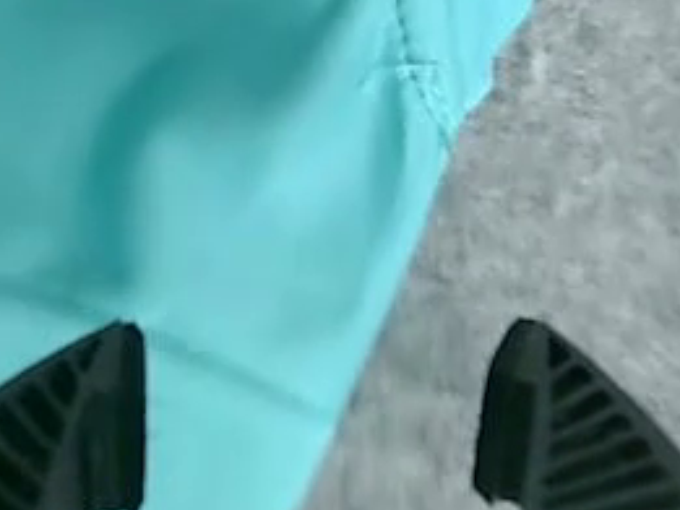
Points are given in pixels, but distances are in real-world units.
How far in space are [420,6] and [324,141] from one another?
3.0 centimetres

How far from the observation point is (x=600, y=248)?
8.68 inches

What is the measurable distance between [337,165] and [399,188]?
0.01 meters

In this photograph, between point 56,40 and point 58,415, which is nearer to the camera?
point 58,415

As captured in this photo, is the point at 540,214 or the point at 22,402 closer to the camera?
the point at 22,402

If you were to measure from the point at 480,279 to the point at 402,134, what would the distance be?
0.03 m

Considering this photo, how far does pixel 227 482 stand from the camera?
211mm

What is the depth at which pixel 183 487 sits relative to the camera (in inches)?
8.26

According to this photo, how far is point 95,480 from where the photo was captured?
0.12m

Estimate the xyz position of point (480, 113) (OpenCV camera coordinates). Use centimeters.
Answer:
(2.6, -2.6, 22.0)

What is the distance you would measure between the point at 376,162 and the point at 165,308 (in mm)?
45

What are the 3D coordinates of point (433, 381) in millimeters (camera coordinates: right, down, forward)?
(17, 22, 218)

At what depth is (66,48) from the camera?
0.637 feet

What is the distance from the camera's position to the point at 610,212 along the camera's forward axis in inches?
8.70

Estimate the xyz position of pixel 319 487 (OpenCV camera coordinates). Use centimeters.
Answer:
(-0.4, 4.1, 21.5)

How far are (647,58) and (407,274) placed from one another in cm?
6.0

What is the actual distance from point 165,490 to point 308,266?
46 mm

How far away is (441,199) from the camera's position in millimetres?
219

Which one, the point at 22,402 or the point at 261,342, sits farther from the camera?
the point at 261,342

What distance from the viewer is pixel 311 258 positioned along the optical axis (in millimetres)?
211

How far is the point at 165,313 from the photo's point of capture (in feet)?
0.67
